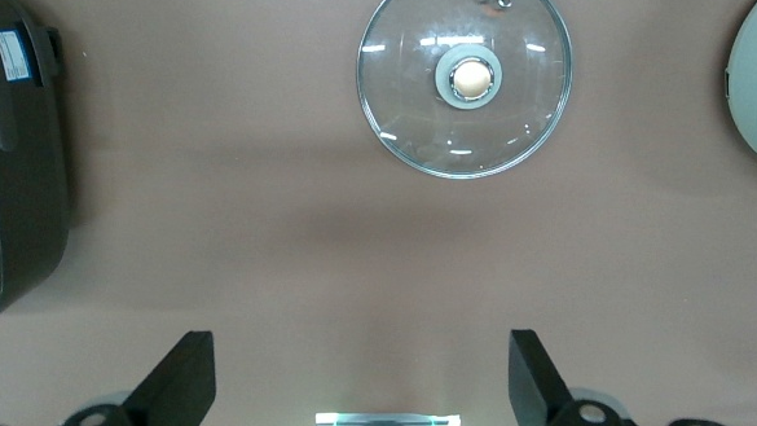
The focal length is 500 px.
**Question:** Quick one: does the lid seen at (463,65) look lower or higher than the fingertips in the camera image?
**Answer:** higher

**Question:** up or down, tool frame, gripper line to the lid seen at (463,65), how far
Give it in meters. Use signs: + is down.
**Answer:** -0.120

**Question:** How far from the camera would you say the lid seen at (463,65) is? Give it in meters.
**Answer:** 0.522

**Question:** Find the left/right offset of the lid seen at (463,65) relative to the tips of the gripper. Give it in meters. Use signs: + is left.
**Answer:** -0.081

